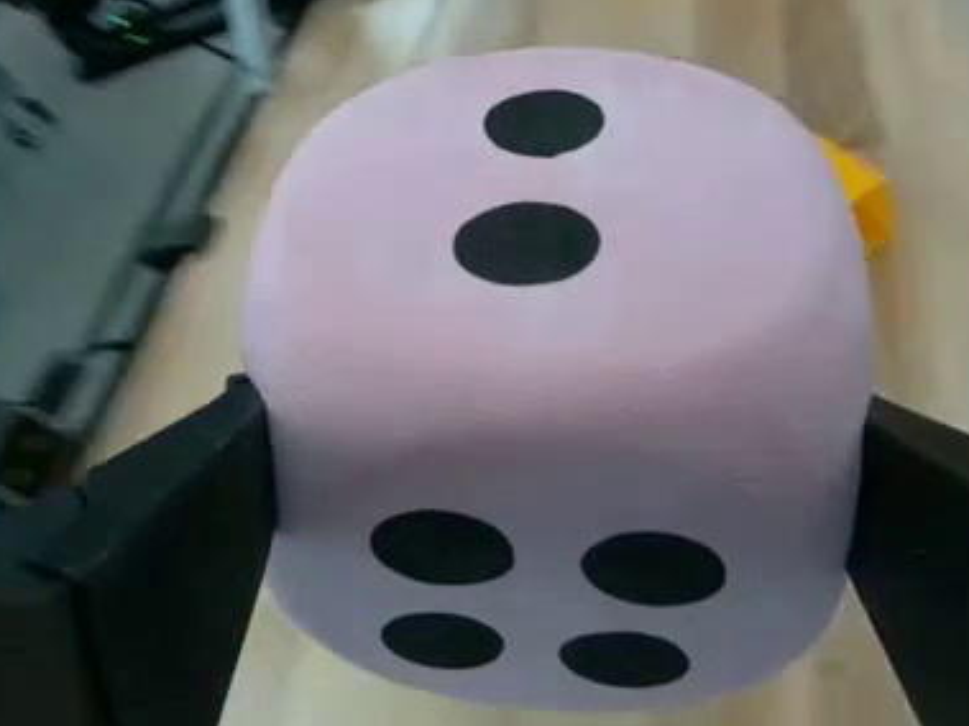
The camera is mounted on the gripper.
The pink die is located 27mm from the end effector's fingertips.
